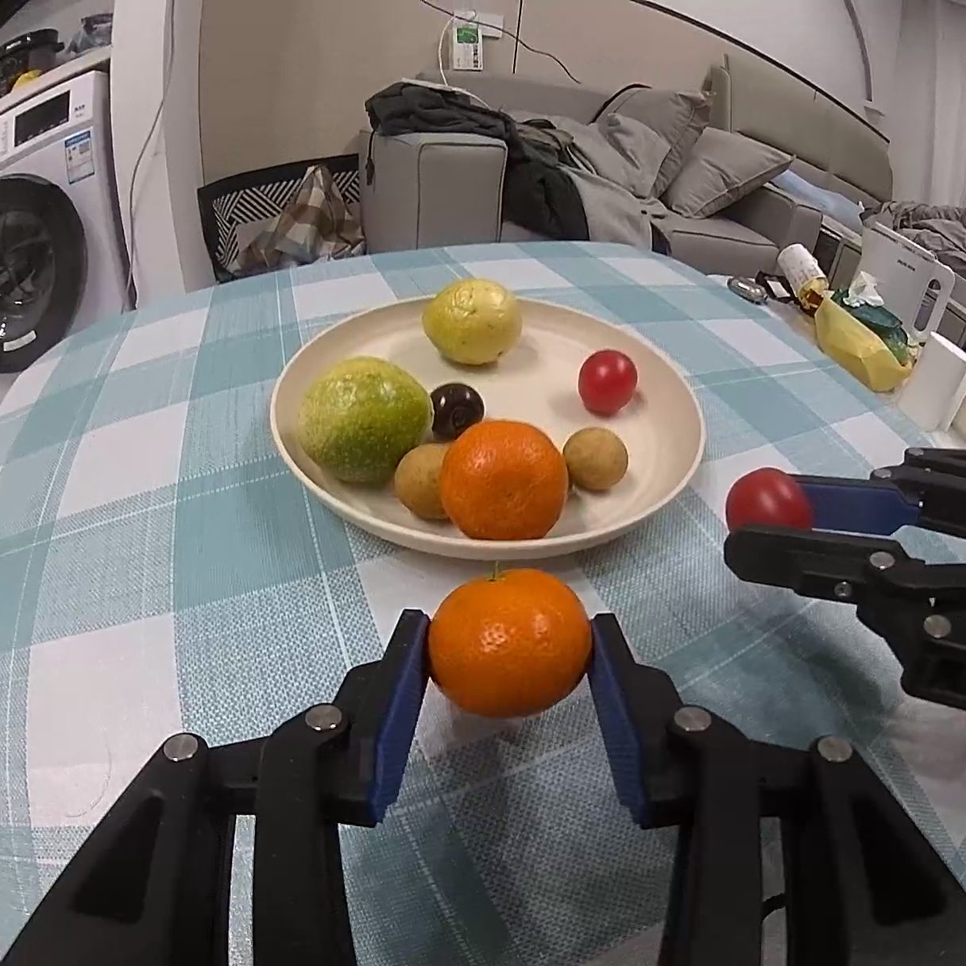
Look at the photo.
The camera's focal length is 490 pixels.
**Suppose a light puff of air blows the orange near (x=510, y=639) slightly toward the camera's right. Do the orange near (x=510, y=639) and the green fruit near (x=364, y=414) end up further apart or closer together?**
Further apart

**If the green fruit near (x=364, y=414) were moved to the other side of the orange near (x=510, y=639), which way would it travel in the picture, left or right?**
Right

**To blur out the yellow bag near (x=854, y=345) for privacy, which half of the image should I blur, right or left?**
Right

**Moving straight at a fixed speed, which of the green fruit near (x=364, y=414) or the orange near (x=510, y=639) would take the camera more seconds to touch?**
The green fruit

